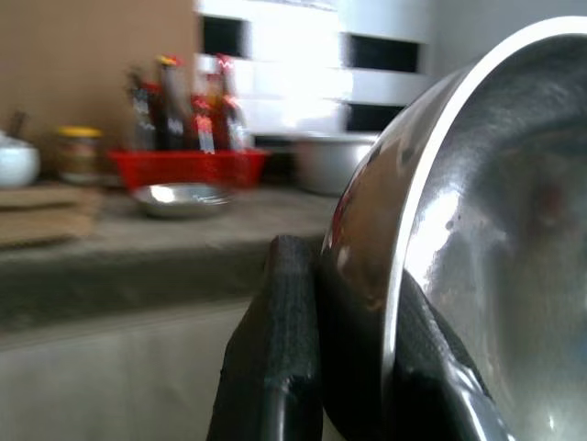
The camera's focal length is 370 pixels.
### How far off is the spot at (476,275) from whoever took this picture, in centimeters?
Looks like 14.5 centimeters.

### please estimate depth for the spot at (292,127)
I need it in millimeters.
Somewhere near 1032 millimeters.

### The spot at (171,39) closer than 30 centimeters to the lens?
No

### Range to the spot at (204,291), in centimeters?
It's roughly 44.0 centimeters from the lens.

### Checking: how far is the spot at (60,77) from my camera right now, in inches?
Approximately 32.3 inches.

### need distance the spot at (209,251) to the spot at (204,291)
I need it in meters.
0.050 meters or so.

